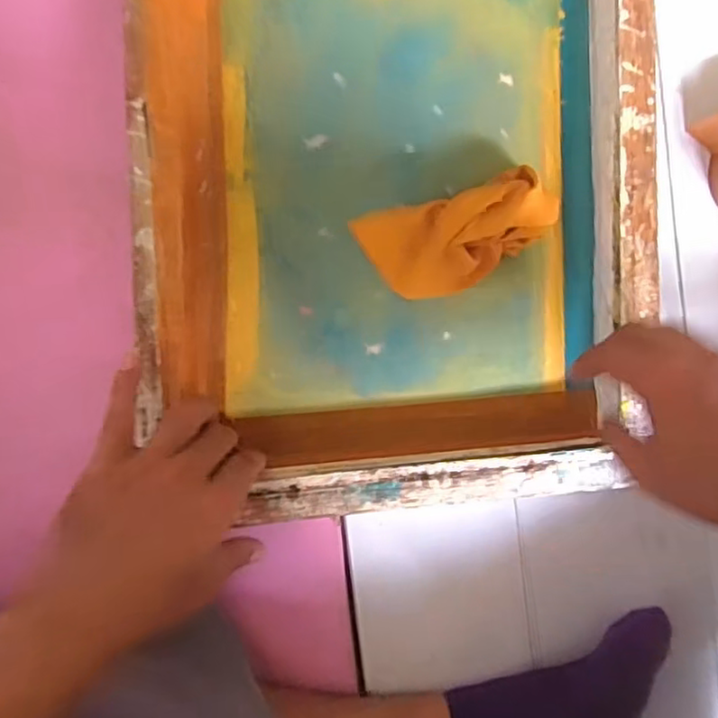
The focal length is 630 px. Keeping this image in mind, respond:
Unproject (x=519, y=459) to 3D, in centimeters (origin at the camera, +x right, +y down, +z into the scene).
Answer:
(11.5, 6.9, 45.5)

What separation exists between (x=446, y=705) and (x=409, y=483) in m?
0.17

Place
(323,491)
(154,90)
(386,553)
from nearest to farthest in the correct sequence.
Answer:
(154,90) < (323,491) < (386,553)

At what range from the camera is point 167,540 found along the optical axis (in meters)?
0.37

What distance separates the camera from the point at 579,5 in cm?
43.9

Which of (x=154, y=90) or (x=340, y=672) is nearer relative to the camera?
(x=154, y=90)

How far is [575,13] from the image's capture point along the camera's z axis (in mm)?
440

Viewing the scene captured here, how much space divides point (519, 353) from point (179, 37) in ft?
1.07

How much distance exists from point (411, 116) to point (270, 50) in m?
0.11

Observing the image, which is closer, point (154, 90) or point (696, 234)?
point (154, 90)

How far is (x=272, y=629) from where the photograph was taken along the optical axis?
0.51 meters

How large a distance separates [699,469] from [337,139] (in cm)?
31.0

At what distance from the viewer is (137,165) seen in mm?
394

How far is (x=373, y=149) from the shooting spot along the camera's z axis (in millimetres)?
442

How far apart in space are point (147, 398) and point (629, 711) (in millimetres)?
404

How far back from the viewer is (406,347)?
1.561 ft

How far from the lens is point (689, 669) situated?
1.741 feet

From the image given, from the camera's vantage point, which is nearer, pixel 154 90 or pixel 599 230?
pixel 154 90

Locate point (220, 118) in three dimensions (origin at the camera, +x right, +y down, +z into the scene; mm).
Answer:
(-97, -171, 431)

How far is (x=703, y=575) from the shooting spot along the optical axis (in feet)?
1.68

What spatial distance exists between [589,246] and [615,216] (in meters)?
0.04

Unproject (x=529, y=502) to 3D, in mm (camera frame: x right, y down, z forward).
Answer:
(134, 109, 502)

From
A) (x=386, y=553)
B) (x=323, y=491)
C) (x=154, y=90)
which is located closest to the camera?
(x=154, y=90)
